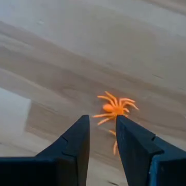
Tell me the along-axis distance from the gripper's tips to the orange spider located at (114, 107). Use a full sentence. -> The forward offset of the orange spider located at (114, 107) from the gripper's fingertips along the tool axis is 3.2 cm.
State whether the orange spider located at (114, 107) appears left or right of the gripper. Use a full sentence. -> Relative to the gripper, the orange spider located at (114, 107) is on the right.
